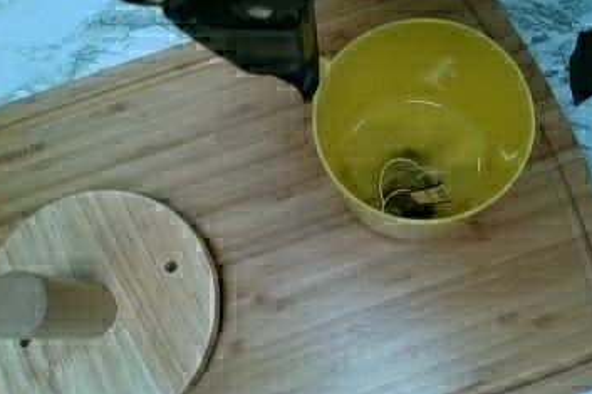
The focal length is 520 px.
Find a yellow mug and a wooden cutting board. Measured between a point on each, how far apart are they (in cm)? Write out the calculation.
Yellow mug: pixel (425, 93), depth ≈ 31.6 cm
Wooden cutting board: pixel (488, 311), depth ≈ 30.4 cm
Difference in the image plane ≈ 13.5 cm
Depth difference = 31.6 − 30.4 = 1.2 cm
Straight-line distance = √(difference in the image plane² + depth difference²) = √(13.5² + 1.2²) = 13.6 cm
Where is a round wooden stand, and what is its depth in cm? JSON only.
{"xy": [101, 285], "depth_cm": 29.4}
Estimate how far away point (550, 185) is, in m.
0.32
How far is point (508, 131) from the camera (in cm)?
27.2
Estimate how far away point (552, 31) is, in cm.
37.0
